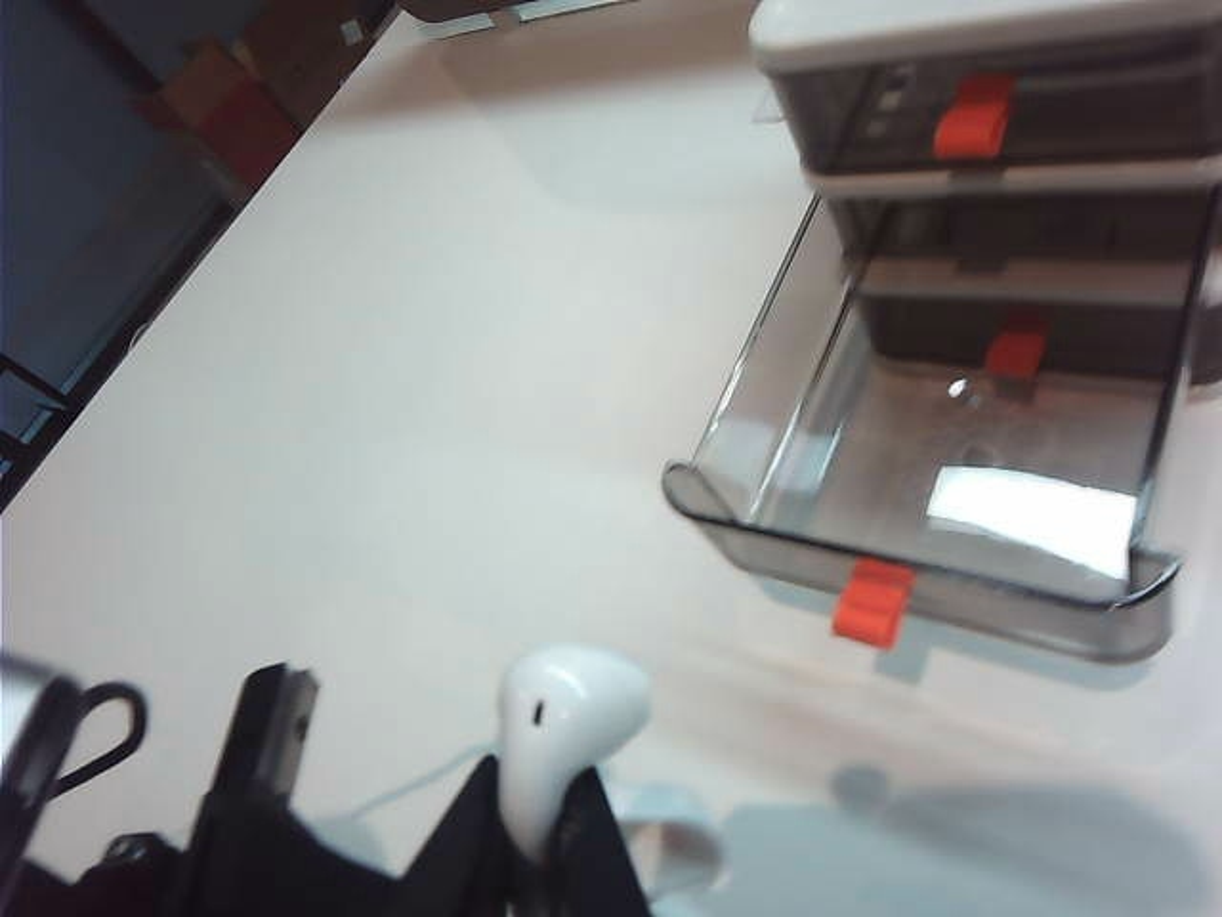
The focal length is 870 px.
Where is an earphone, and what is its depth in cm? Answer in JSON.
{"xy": [575, 702], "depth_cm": 9.2}
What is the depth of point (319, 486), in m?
0.503
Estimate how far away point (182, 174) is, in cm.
279.0
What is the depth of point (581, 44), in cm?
66.4
